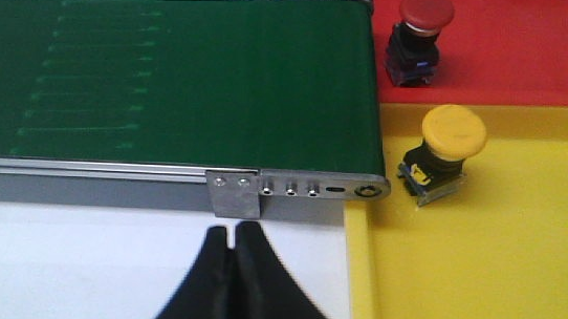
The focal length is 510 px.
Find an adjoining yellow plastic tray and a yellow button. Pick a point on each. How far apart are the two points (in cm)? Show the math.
Adjoining yellow plastic tray: pixel (459, 277), depth ≈ 34.3 cm
Yellow button: pixel (455, 132), depth ≈ 31.7 cm
Offset across the image ≈ 9.7 cm
Depth offset = 34.3 - 31.7 = 2.6 cm
Straight-line distance = √(offset across the image² + depth offset²) = √(9.7² + 2.6²) = 10.0 cm
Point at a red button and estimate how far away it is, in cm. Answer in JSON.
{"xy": [427, 9], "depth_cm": 37.5}
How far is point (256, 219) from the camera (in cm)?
37.8
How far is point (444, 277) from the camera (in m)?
0.344
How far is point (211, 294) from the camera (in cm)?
8.3
